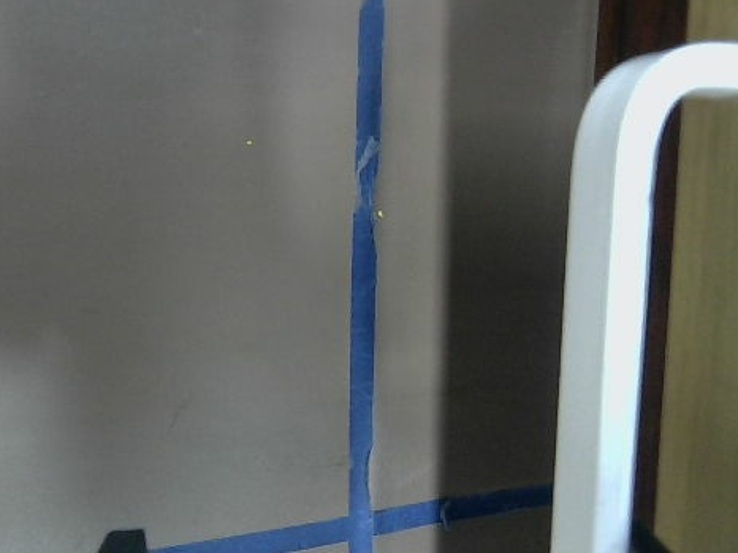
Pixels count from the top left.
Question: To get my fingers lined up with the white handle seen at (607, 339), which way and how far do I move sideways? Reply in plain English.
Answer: Estimate: 4.3 cm to the right.

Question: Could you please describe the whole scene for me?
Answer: The view shows a plain greyish surface marked with strips of blue tape, one running up and down and another crossing it near the bottom. On the right, a smooth white bar with a curved bend stands in front of a dark shadowed strip and a yellowish-brown, wood-like area. A small dark object just peeks in at the bottom left edge.

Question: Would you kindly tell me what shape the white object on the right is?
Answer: A bar with a rounded bend

